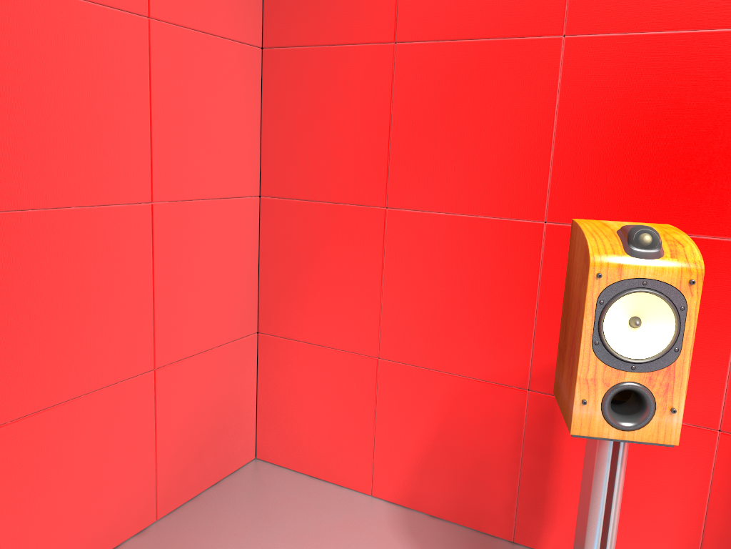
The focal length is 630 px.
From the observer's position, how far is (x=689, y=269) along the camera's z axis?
45.7 inches

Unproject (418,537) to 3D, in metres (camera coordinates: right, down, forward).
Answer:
(0.17, 0.82, 1.97)

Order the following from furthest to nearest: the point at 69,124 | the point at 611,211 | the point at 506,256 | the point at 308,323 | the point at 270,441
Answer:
1. the point at 270,441
2. the point at 308,323
3. the point at 506,256
4. the point at 611,211
5. the point at 69,124

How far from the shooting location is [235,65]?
2043 millimetres

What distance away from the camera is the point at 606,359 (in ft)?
3.97

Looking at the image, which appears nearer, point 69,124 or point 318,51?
point 69,124

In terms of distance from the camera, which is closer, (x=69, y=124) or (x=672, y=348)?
(x=672, y=348)

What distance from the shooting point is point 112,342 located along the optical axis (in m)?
1.75

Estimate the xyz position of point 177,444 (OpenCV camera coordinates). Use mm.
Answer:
(-604, 544, 2031)

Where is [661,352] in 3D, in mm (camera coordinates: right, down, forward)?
(556, 147, 1190)

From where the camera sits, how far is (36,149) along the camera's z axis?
4.84 feet

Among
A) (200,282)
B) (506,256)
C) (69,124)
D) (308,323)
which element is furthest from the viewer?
(308,323)

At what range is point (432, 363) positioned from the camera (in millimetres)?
2014

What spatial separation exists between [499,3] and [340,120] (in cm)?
59

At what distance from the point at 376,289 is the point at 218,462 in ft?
2.76

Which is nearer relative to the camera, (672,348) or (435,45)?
(672,348)

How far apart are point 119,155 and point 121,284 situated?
0.35m

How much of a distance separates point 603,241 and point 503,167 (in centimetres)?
65

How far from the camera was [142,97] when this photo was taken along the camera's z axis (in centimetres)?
173

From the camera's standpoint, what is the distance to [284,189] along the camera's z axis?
7.17 ft

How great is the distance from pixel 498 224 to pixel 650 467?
2.60ft

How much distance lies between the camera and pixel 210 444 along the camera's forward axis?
7.14 feet

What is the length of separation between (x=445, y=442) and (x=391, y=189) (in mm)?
826
